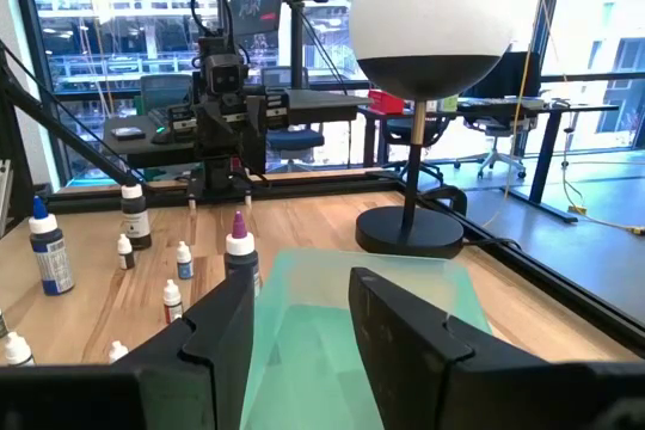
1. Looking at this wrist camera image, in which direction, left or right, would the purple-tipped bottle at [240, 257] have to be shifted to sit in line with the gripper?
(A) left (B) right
B
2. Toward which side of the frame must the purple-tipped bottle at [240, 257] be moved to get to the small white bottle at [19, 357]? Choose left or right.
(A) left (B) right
A
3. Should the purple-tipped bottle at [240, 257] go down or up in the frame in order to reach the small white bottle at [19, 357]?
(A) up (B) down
B
